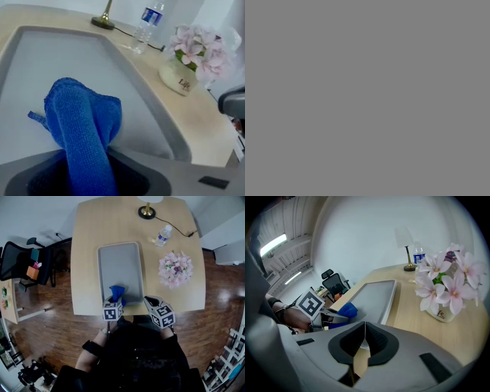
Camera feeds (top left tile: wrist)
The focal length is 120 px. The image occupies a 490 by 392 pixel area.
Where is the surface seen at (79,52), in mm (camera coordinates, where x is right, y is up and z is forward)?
(-94, 105, 243)

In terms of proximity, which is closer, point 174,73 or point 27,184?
point 27,184

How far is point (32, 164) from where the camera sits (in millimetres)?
56

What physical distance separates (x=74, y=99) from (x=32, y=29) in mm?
294

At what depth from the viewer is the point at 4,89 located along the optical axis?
10.2cm

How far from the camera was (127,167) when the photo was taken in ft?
0.245

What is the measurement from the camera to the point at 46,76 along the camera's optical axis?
6.12 inches

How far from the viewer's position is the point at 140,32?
397 millimetres

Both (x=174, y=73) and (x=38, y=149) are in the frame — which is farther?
(x=174, y=73)

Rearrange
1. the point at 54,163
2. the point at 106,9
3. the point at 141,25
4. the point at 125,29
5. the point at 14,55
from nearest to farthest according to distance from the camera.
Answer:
the point at 54,163 → the point at 14,55 → the point at 141,25 → the point at 106,9 → the point at 125,29

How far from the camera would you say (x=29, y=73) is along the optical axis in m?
0.140

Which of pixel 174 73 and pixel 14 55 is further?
pixel 174 73

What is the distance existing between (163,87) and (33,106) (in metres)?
0.324

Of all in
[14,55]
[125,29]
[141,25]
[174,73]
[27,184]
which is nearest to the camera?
[27,184]

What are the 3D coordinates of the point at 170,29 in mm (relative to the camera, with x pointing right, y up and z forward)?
(477, 623, 1022)

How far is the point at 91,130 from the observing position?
0.082 meters

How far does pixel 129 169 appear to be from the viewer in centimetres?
7.4

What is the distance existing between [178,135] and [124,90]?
0.399 ft

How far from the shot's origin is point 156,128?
0.199 metres

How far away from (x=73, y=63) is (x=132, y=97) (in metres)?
0.131

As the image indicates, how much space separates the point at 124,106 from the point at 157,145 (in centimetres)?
7.9

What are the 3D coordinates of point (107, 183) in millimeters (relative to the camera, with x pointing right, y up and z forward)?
(-7, -58, 71)

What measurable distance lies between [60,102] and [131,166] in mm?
71
